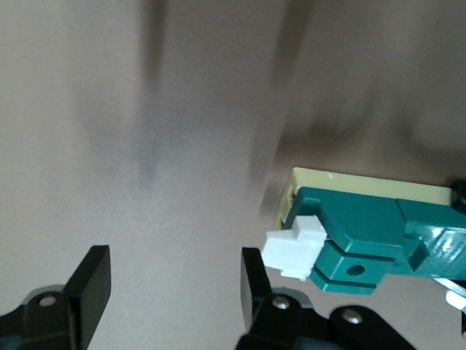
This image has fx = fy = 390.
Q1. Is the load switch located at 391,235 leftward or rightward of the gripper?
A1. Right.

